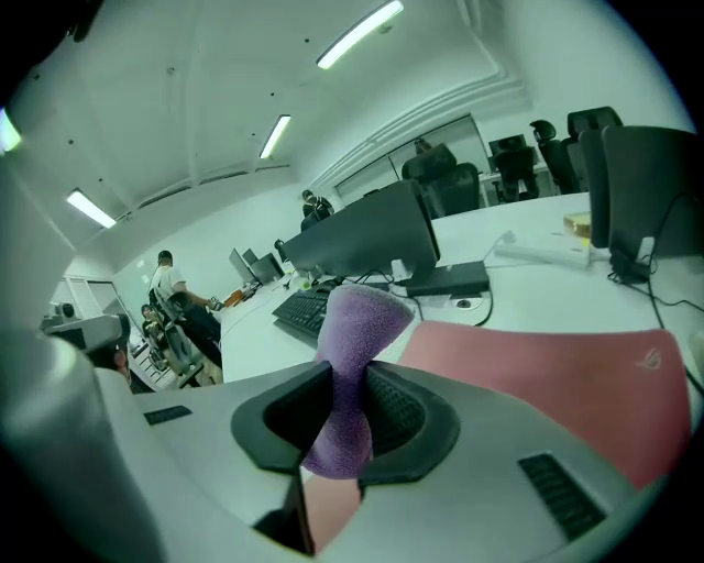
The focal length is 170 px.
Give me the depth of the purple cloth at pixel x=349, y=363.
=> 0.3 feet
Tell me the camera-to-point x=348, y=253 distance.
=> 1.9 feet
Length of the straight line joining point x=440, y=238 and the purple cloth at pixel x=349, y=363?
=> 2.2 feet
